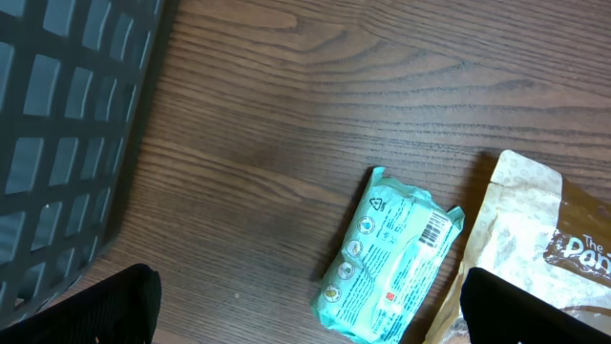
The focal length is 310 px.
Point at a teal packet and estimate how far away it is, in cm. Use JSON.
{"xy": [378, 278], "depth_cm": 22.8}
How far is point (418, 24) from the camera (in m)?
0.24
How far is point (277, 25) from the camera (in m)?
0.24
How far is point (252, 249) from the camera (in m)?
0.26
